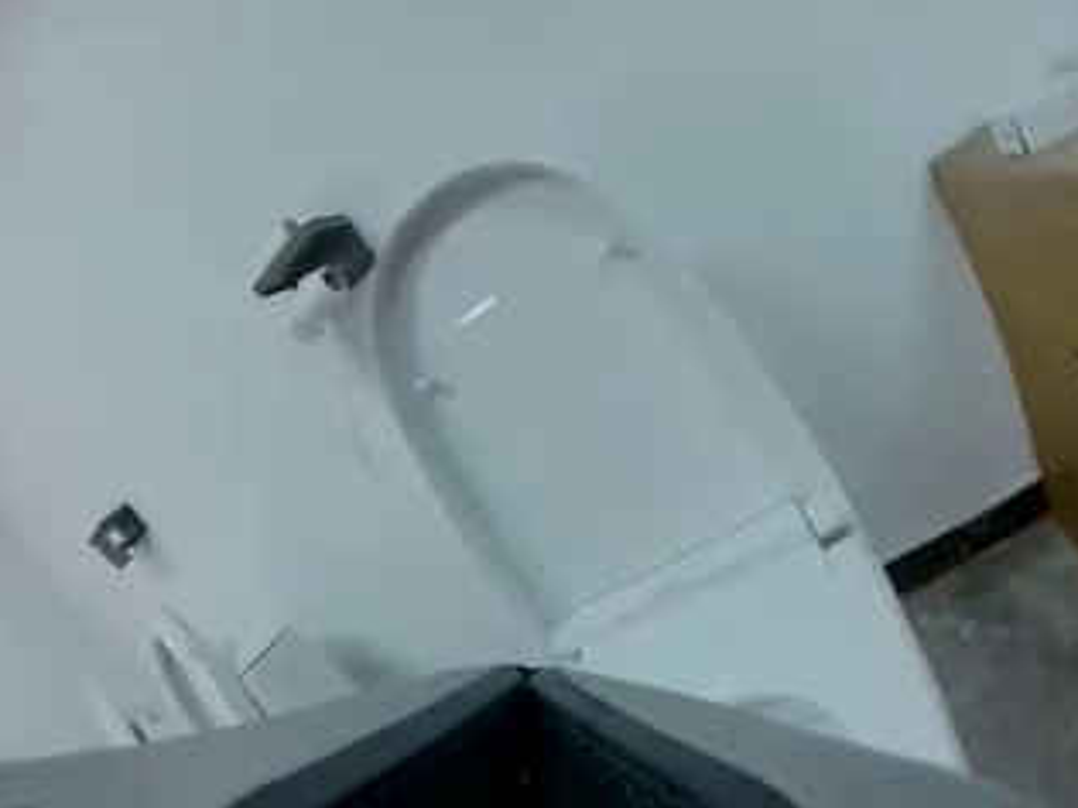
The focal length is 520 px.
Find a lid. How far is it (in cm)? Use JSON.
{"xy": [562, 371], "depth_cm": 55.7}
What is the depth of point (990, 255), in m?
0.518
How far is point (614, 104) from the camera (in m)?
0.617
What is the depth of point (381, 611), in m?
1.129
